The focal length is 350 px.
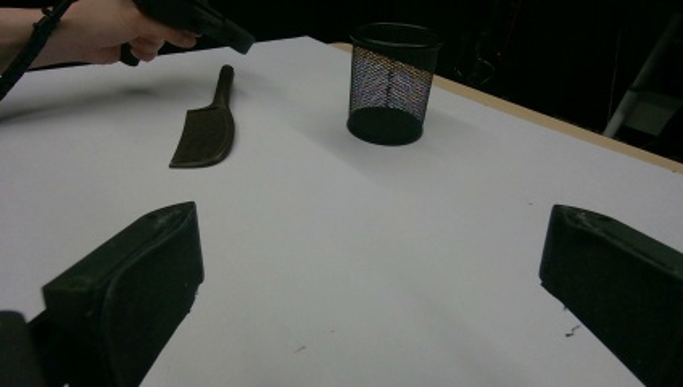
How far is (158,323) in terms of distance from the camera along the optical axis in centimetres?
6.5

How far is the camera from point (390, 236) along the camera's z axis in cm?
24.9

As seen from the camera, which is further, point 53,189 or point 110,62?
point 110,62

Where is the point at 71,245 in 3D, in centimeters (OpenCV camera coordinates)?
(-17.6, 3.5, 22.7)

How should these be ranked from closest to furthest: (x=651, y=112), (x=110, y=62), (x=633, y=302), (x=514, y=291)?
(x=633, y=302)
(x=514, y=291)
(x=110, y=62)
(x=651, y=112)

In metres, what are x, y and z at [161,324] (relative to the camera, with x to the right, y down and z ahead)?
(-0.034, 0.025, 0.067)

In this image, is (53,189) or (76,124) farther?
(76,124)

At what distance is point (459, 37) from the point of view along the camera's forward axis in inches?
75.20

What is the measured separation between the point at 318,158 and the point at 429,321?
18.2 cm

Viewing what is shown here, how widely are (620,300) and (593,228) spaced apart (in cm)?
1.5

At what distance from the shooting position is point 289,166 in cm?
31.4

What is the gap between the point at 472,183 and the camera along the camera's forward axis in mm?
308

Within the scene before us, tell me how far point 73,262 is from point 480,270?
10.15 inches

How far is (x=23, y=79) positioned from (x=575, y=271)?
0.601 m

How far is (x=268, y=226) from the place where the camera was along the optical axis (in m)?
0.251

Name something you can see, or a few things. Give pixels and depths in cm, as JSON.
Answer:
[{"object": "spatula", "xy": [205, 134], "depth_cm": 34.1}]

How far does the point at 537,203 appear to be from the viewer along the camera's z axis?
0.287 meters

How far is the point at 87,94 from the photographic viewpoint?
1.371 ft
